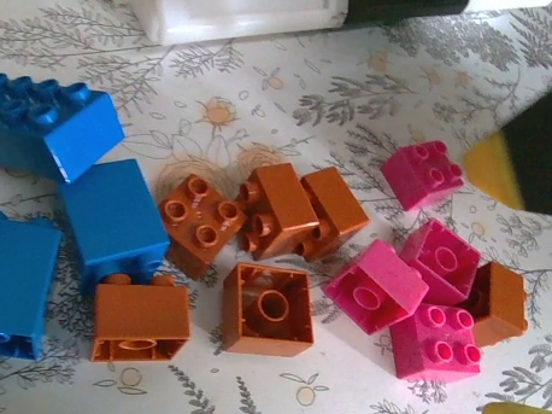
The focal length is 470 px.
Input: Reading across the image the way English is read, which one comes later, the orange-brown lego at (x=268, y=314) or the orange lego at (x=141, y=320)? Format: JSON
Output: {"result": "the orange-brown lego"}
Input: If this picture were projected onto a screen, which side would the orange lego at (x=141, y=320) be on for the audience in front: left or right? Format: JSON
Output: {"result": "left"}
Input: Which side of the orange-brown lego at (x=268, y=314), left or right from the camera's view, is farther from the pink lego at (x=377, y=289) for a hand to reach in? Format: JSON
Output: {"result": "left"}
